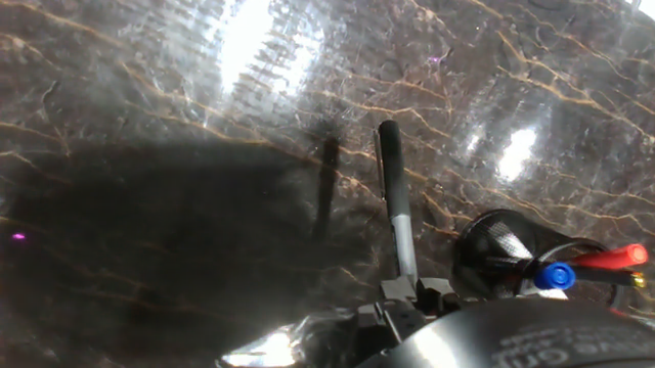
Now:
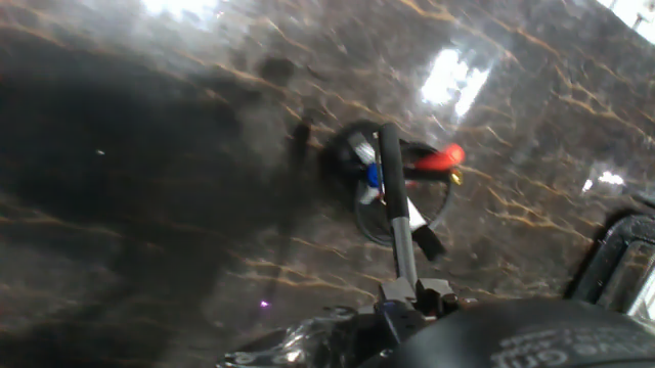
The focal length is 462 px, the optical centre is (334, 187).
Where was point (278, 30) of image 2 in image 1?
[423, 120]
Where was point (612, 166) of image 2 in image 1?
out of view
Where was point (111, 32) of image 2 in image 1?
[270, 125]
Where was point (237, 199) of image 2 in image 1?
[371, 289]
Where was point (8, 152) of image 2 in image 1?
[164, 240]
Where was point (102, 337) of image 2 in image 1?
out of view
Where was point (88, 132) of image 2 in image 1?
[239, 220]
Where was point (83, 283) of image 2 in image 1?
out of view
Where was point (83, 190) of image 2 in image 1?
[228, 278]
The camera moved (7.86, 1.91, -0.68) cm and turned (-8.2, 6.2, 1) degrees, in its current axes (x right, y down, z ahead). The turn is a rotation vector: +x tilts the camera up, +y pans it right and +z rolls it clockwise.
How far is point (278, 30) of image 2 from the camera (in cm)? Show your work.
Same point in image 1: (423, 120)
Lens distortion: small
Corrected for the turn = (423, 120) rotated by (8.2, -6.2, -1) degrees = (372, 51)
Parallax in x = 372 − 278 = 94 px
Pixels from centre = 372 − 334 = 38 px
Depth = (focal length × move right − pixels from centre × move ahead) ÷ parallax = (462 × 7.86 − 38 × (-0.68)) ÷ 94 = (3631.32 − (-25.84)) ÷ 94 = 3657.16 ÷ 94 = 38.9 cm
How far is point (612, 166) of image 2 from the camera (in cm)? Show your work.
Same point in image 1: out of view, so can't triangulate
Estimated depth ≈ 57.6 cm
